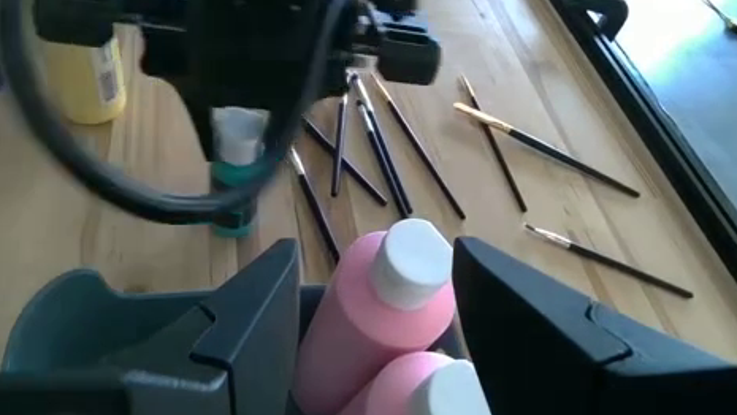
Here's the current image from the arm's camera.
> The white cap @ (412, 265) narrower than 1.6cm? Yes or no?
No
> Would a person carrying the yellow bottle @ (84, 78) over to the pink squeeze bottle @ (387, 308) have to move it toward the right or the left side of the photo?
Right
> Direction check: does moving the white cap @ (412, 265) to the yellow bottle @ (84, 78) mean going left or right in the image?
Left
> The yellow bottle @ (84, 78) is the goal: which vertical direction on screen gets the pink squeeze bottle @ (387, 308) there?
Up
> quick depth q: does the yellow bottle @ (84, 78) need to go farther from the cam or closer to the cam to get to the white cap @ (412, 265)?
Closer
